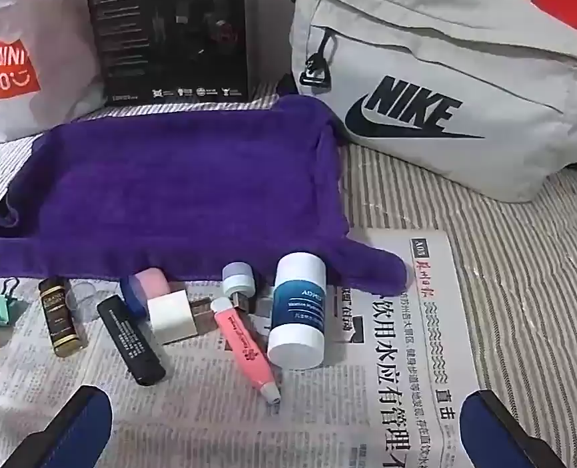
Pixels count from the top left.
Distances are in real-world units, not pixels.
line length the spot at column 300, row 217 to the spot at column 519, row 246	208 mm.
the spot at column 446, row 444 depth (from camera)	213 mm.
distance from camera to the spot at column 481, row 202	390 mm.
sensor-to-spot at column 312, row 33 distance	406 mm.
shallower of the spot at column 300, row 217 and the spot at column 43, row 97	The spot at column 300, row 217.
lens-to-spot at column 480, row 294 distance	302 mm.
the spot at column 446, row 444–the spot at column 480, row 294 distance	133 mm.
